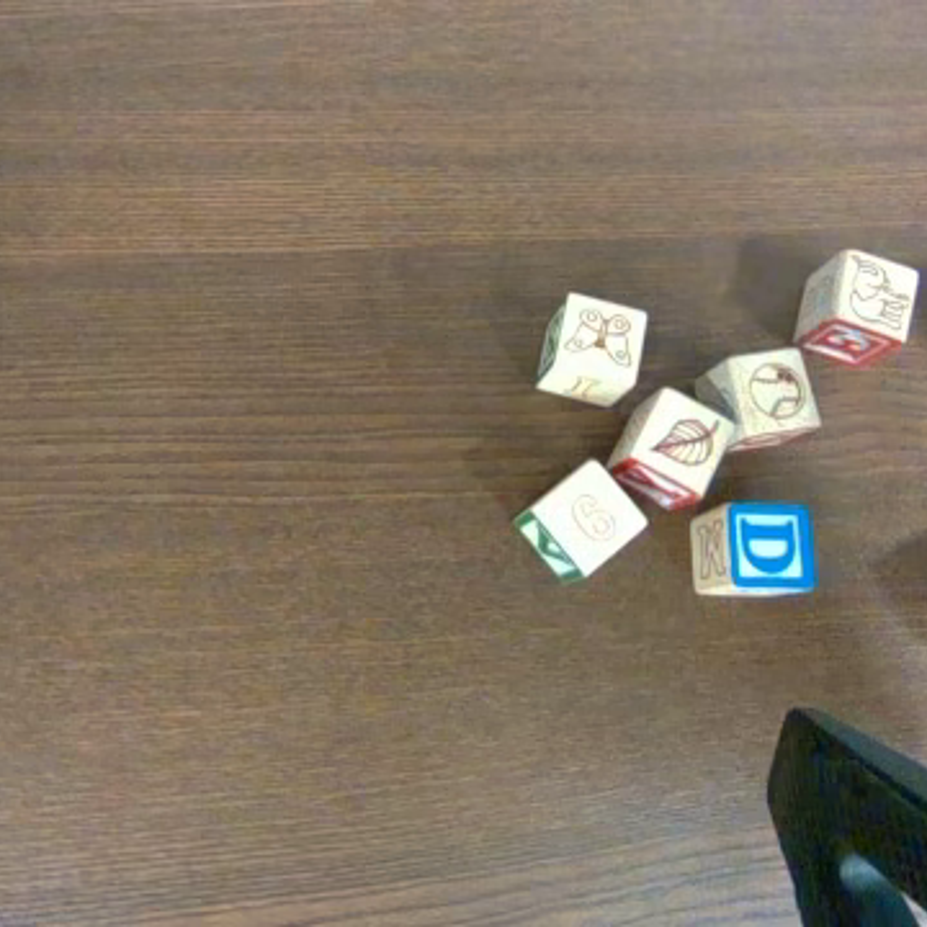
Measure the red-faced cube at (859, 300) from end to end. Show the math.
True size ≈ 4.2 cm
Edges: (841, 362), (872, 256)
Size in pixels = sqrt((872 - 841)^2 + (362 - 256)^2) = 110 px
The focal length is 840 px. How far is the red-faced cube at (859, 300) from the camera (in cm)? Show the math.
Depth = focal length * true size / size in pixels = 840 * 4.2 / 110 = 32.1 cm
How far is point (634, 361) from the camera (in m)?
0.30
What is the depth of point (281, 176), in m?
0.35
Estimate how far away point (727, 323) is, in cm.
34.4
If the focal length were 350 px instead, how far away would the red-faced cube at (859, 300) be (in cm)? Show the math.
Depth = focal length * true size / size in pixels = 350 * 4.2 / 110 = 13.4 cm
